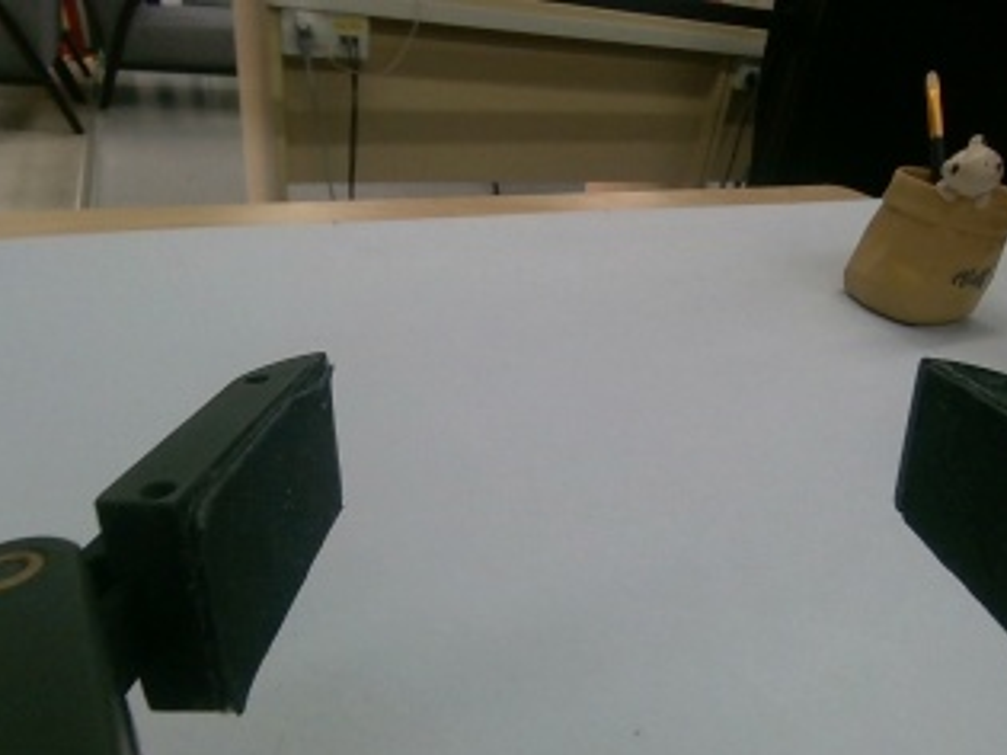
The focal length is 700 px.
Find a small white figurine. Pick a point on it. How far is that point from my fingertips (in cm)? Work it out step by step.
Where the fingertips would meet: pixel (612, 423), depth ≈ 11.2 cm
Small white figurine: pixel (970, 171), depth ≈ 35.6 cm
Forward = object depth - fingertip depth = 35.6 - 11.2 = 24.4 cm
Right of the fingertips ≈ 20.9 cm
Down from the fingertips ≈ -11.6 cm
Distance = √(forward² + right² + down²) = √(24.4² + 20.9² + (-11.6)²) = 34.2 cm
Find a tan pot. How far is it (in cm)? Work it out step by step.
Position in the image: (931, 241)
Edges: (873, 214), (993, 274)
Span in pixels = √((993 - 873)² + (274 - 214)²) = 134 px
Physical span ≈ 7.5 cm
Distance from the camera = focal length × physical span / span in pixels = 700 × 7.5 / 134 = 39.2 cm
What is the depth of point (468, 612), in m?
0.189
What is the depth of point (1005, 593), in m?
0.083
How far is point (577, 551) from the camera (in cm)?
21.4
